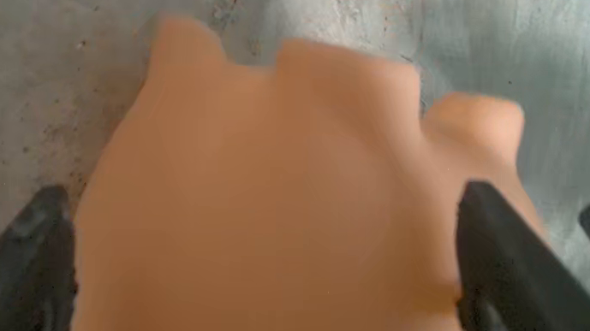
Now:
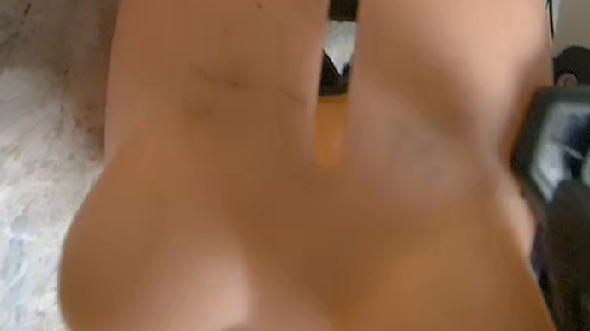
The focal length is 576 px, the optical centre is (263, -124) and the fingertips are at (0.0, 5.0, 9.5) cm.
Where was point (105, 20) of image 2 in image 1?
[281, 23]
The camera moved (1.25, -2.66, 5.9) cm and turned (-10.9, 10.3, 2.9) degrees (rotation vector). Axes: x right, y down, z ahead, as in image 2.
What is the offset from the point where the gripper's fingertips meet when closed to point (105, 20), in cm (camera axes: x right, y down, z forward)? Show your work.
Same point in image 1: (281, 23)
Lens distortion: small
With the camera's turn undone = (281, 23) rotated by (10.9, -10.3, -2.9) degrees = (182, -87)
Disparity in y = -87 - 20 = -107 px
Pixels from centre = -87 - (-124) = 37 px
Depth = (focal length * move down - pixels from centre * move ahead) / disparity = (576 * (-2.66) - 37 * 5.9) / (-107) = (-1532.16 - 218.3) / (-107) = -1750.46 / (-107) = 16.4 cm
Right of the camera ≈ -4.5 cm
Down from the camera ≈ 3.8 cm
Offset = (right, down, depth) - fingertips = (-4.5, 3.8, 16.4) - (0.0, 5.0, 9.5) = (-4.5, -1.2, 6.9) cm
Between the fingers? no
